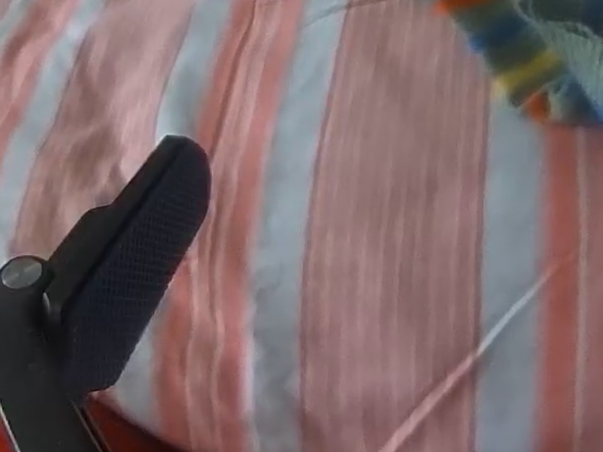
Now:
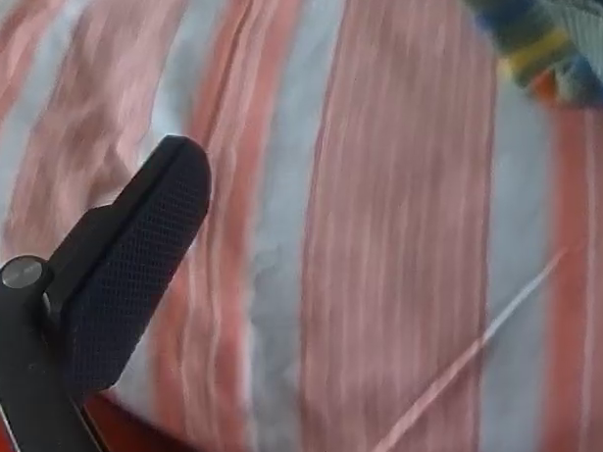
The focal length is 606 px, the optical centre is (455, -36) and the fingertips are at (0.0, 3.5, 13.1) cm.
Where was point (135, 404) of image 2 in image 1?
[139, 414]
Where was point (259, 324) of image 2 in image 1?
[260, 337]
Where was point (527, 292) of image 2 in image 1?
[521, 303]
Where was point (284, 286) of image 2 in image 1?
[285, 301]
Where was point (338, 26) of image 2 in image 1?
[336, 48]
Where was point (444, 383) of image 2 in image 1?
[441, 392]
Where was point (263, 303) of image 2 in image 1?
[264, 317]
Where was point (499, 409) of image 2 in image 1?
[494, 416]
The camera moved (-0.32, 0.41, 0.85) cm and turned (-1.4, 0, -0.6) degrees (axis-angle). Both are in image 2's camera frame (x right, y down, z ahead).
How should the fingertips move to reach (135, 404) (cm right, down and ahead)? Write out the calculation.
In image 1: (139, 414)
Lens distortion: too large to triangulate
Estimated depth ≈ 20.5 cm
Right of the camera ≈ -15.6 cm
Down from the camera ≈ 21.5 cm
From the fingertips = (right, down, depth) − fingertips = (-15.6, 21.5, 20.5) − (0.0, 3.5, 13.1) = (-15.6, 18.0, 7.4) cm
If I closed now, would that point be between the fingertips? no
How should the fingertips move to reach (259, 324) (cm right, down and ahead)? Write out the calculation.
In image 1: (260, 337)
Lens distortion: too large to triangulate
Estimated depth ≈ 22.8 cm
Right of the camera ≈ -8.9 cm
Down from the camera ≈ 16.3 cm
From the fingertips = (right, down, depth) − fingertips = (-8.9, 16.3, 22.8) − (0.0, 3.5, 13.1) = (-8.9, 12.8, 9.7) cm
If I closed now, would that point be between the fingertips? no
